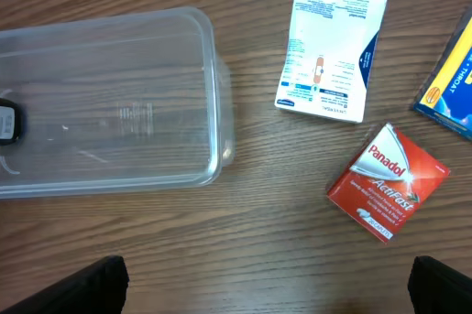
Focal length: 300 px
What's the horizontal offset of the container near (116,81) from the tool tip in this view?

16.7 centimeters to the left

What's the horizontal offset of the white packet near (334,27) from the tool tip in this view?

6.1 centimeters to the right

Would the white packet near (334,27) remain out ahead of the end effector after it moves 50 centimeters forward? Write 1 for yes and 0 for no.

0

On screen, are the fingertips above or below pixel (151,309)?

above

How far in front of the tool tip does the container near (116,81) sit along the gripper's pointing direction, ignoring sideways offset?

26.6 centimeters

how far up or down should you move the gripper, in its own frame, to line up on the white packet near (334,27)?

7.2 centimeters up

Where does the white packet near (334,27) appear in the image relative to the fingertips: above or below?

above

